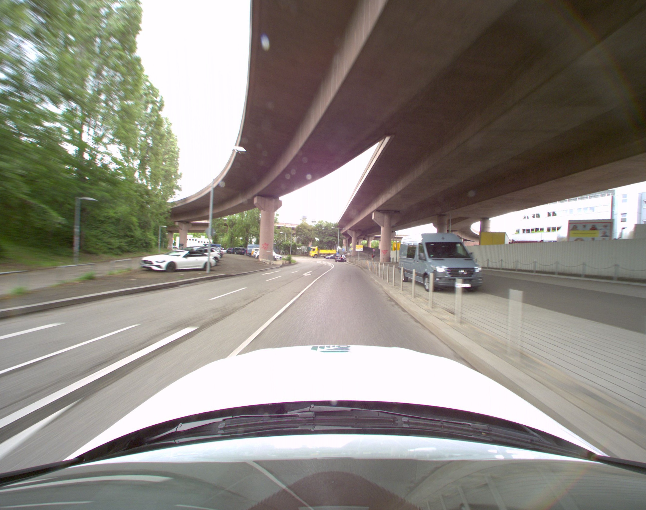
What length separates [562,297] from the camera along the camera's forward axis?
8.42 meters

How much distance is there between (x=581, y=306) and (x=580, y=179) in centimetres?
2642

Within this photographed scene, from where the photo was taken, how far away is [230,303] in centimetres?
739

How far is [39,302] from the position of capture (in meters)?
6.41

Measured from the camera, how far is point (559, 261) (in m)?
19.9

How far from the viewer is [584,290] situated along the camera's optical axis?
10092 millimetres

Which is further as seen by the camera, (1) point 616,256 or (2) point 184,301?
(1) point 616,256

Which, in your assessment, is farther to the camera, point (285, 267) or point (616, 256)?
point (285, 267)

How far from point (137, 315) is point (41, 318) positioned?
1.97 m

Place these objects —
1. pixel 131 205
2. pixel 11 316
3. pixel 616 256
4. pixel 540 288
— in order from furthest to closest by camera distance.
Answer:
pixel 131 205
pixel 616 256
pixel 540 288
pixel 11 316

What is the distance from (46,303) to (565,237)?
3242cm

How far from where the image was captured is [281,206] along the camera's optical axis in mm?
35971

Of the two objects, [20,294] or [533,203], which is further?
[533,203]

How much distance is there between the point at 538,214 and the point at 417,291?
89.6 meters

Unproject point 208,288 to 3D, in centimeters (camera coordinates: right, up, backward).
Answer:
(-501, -145, -1016)

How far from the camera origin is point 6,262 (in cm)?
1192

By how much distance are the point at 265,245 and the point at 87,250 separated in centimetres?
1846

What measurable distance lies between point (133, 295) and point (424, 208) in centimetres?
5731

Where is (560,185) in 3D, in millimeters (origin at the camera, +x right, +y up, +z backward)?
(25604, 7397, -26534)

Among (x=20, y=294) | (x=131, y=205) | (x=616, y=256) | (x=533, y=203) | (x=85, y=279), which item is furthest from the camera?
(x=533, y=203)

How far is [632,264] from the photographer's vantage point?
1550 cm

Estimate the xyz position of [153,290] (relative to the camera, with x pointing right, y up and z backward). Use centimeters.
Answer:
(-719, -150, -996)

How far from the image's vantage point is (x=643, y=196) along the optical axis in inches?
2031
